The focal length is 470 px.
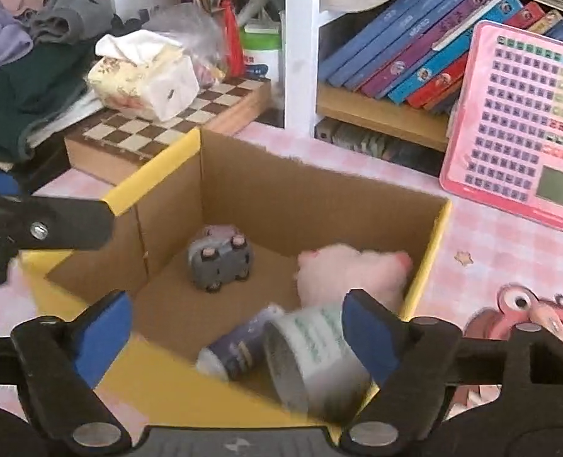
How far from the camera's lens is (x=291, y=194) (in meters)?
0.418

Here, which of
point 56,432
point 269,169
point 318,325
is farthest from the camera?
point 269,169

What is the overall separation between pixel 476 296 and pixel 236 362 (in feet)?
0.804

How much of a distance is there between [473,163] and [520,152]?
62 mm

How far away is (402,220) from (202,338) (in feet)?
0.632

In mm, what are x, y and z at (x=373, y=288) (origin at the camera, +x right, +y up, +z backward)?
(68, -45, -342)

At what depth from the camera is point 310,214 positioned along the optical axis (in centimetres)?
41.9

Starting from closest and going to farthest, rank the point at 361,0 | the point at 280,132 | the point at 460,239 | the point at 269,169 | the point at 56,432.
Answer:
the point at 56,432, the point at 269,169, the point at 460,239, the point at 361,0, the point at 280,132

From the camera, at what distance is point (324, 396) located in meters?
0.284

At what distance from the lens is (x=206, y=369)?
0.336 meters

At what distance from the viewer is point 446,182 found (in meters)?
0.559

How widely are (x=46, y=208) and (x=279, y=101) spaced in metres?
0.623

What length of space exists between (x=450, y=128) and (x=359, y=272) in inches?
12.52

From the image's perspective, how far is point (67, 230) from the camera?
0.147m

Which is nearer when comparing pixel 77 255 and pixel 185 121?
pixel 77 255

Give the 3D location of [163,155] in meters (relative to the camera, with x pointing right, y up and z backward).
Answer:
(-0.101, 0.063, -0.392)

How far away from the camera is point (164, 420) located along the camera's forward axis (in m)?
0.312

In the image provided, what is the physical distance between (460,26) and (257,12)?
0.341 m

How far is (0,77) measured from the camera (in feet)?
1.955

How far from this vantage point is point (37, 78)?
59.4 centimetres

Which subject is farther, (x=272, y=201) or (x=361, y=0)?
(x=361, y=0)

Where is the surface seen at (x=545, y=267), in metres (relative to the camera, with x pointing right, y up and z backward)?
(0.293, -0.049, -0.464)

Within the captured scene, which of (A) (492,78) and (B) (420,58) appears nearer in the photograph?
(A) (492,78)
